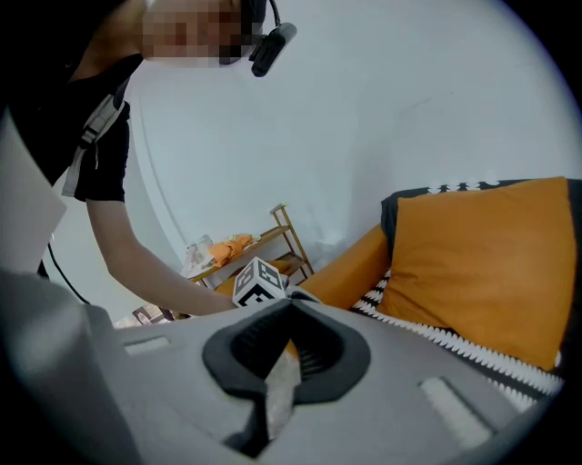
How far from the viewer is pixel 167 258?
2.789ft

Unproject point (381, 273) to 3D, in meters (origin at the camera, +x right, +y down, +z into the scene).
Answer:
(0.371, 0.180, 0.494)

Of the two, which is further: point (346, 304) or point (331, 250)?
point (331, 250)

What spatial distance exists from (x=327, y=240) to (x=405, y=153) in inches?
30.11

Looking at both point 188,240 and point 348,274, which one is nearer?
point 348,274

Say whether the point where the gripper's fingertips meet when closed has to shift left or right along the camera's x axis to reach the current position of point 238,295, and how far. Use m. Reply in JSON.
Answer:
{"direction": "left", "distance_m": 0.077}

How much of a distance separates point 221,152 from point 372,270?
1180 millimetres

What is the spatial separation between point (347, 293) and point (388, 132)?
636 millimetres

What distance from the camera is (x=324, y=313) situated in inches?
3.03

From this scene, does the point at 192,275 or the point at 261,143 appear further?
the point at 261,143

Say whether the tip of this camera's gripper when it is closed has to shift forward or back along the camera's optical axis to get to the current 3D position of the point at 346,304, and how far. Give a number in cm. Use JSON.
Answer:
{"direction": "forward", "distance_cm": 31.8}

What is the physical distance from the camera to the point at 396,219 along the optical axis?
451mm

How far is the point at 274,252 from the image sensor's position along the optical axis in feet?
3.27

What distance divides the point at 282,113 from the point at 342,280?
3.857ft

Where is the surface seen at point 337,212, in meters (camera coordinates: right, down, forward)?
(0.302, -0.119, 0.864)

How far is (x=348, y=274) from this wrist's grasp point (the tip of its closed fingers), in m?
0.39

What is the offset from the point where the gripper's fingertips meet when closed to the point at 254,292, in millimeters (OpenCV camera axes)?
(-50, 43, 89)

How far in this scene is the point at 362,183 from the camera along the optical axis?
2.066 ft

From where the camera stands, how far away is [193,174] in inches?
32.47

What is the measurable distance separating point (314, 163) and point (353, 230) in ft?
1.66

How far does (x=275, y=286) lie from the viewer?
0.21 m

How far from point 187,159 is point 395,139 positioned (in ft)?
4.05

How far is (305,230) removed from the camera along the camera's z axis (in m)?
1.13

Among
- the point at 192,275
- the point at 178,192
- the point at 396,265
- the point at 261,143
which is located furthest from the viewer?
the point at 261,143

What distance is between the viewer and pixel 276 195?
105.3 centimetres

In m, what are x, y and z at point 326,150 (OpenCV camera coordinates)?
(0.204, -0.472, 0.731)

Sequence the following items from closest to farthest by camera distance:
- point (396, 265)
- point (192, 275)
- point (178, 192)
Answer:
point (396, 265)
point (192, 275)
point (178, 192)
